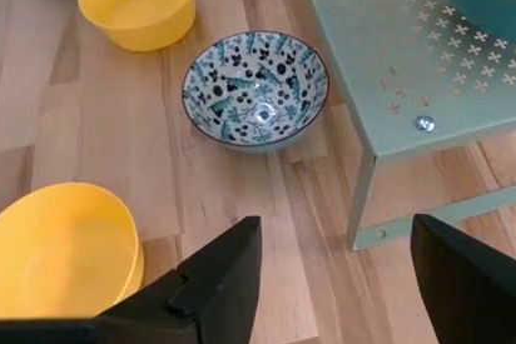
Measured only along the gripper's pointing direction, how far away from the fingertips is the stand @ (421, 50)?
(A) 26.5 centimetres
(B) 6.6 centimetres
(C) 13.2 centimetres
C
Must the end effector translate rightward to align with the stand @ (421, 50)?
(A) Yes
(B) No
A
In the image seen by the wrist camera, must the arm shift upward or downward to aim at the stand @ (421, 50)?
(A) down
(B) up
B
